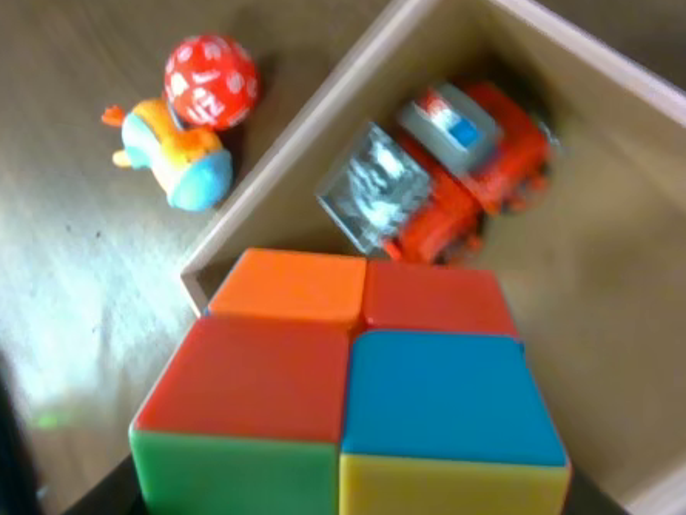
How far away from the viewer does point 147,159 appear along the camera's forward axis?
0.369m

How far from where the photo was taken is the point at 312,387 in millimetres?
70

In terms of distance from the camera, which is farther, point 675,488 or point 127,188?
point 127,188

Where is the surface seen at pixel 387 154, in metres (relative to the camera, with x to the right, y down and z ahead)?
(0.020, -0.046, 0.226)

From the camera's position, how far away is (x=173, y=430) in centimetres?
6.2

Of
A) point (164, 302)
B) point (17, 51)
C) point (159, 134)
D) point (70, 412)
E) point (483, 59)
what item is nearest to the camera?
point (483, 59)

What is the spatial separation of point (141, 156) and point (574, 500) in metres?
0.372

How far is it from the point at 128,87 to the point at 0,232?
0.228 metres

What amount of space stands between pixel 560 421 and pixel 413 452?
0.714ft

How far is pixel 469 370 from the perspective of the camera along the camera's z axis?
2.91 inches

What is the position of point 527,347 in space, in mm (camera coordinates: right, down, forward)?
(95, 46, 260)

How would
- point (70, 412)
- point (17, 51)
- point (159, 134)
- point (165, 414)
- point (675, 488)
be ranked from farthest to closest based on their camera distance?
point (17, 51) > point (70, 412) > point (159, 134) > point (675, 488) > point (165, 414)

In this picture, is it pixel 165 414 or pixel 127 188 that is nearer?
pixel 165 414

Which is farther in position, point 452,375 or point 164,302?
point 164,302

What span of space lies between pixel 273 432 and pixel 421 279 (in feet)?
0.143

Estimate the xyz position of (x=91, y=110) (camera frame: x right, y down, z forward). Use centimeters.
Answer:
(-25.0, -14.7, 48.4)

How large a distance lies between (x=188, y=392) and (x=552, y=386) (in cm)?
22.7

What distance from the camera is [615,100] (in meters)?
0.188

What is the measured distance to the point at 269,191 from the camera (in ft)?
0.792

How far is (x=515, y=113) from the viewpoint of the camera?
23.8cm

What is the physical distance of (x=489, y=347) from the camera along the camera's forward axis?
7.9cm

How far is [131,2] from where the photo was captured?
0.482 metres
